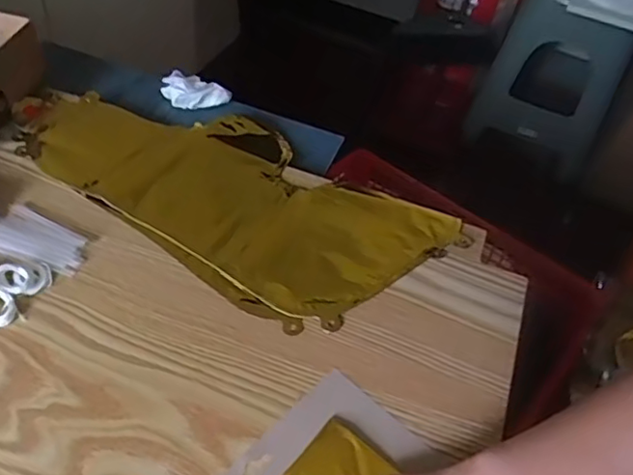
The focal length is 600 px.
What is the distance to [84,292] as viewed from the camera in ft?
1.549

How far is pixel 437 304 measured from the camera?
0.511 m

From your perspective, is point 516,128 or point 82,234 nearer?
point 82,234

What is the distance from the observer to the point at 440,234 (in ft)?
1.845

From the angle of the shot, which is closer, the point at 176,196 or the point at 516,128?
the point at 176,196

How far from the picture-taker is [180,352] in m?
0.447

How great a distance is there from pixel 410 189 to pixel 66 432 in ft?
2.583

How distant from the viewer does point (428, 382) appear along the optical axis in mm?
459

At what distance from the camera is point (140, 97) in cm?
67.8

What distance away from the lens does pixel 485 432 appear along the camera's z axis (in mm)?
435

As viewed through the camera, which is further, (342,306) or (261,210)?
(261,210)

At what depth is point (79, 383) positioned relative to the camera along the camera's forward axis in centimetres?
41.9

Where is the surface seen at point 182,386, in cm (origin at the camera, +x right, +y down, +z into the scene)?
(-9.7, 10.8, 42.7)

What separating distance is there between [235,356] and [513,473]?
205 millimetres

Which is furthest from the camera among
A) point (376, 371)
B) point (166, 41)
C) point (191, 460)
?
point (166, 41)

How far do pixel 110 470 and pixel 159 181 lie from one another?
270 mm

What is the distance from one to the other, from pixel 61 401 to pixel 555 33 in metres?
1.810

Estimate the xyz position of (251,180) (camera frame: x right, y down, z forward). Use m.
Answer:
(-0.064, -0.056, 0.583)

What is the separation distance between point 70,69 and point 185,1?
0.860 meters

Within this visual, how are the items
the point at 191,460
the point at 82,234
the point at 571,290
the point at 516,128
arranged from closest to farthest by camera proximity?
the point at 191,460
the point at 82,234
the point at 571,290
the point at 516,128

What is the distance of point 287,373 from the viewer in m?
0.448

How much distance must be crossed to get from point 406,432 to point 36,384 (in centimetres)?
26.5

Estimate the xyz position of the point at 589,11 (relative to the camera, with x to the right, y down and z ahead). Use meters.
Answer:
(0.758, -0.631, 1.725)
